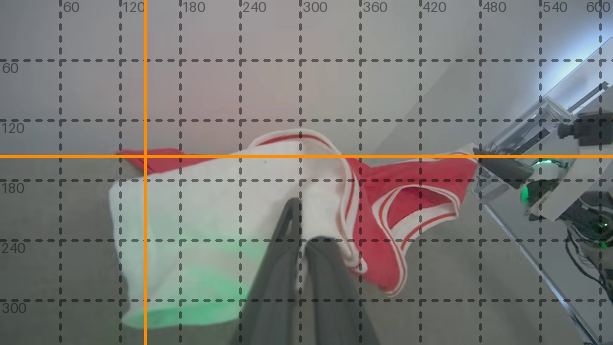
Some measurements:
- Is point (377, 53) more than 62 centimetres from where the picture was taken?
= No.
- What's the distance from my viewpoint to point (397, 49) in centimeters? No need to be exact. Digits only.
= 45
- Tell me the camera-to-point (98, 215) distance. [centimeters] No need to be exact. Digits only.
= 19
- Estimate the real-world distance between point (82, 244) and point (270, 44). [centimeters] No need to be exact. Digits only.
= 31
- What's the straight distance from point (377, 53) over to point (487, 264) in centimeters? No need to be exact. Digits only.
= 44
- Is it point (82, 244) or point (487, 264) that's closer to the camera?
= point (82, 244)
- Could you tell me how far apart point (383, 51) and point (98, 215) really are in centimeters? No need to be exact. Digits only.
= 48
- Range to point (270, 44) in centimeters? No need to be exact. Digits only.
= 34
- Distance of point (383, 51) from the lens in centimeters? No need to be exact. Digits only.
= 44
